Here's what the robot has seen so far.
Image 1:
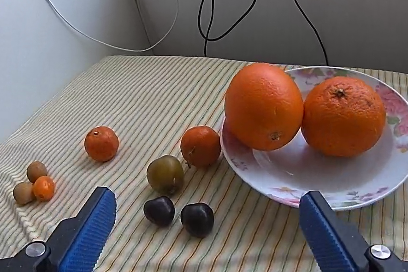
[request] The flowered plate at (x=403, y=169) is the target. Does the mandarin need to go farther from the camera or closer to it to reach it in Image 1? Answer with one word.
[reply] closer
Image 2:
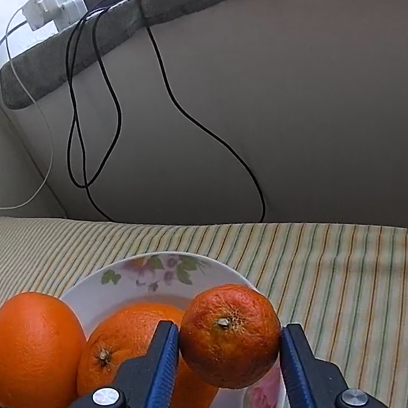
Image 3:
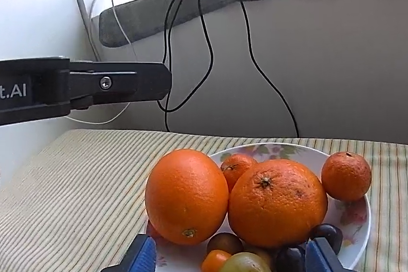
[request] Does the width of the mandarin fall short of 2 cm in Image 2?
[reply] Nope
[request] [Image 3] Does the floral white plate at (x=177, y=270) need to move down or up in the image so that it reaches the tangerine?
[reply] up
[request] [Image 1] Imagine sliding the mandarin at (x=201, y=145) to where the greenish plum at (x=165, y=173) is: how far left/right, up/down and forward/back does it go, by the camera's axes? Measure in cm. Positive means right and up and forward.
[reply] [-3.0, -2.3, -1.1]
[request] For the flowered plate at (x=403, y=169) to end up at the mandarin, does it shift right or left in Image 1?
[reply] left
